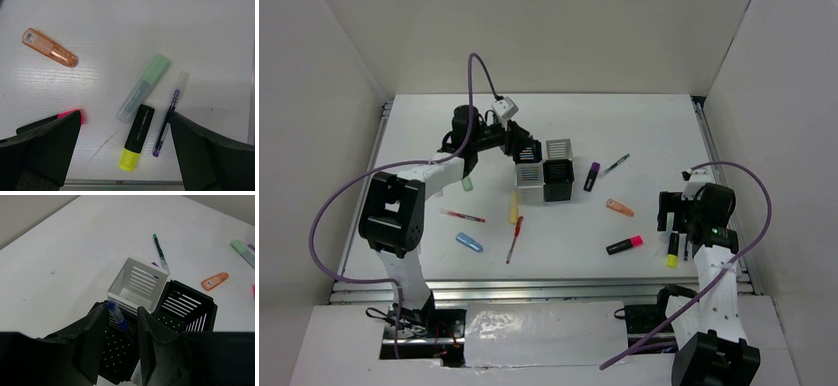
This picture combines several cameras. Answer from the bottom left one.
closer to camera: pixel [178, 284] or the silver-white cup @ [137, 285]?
Pixel [178, 284] is closer to the camera.

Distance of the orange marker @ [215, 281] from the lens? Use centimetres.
Roughly 38.2 centimetres from the viewpoint.

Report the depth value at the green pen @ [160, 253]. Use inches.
I'd say 16.4 inches.

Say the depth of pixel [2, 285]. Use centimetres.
32.8 centimetres or so.

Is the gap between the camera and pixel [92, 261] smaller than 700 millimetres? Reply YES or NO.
YES

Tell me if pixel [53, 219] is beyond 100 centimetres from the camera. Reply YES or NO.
NO

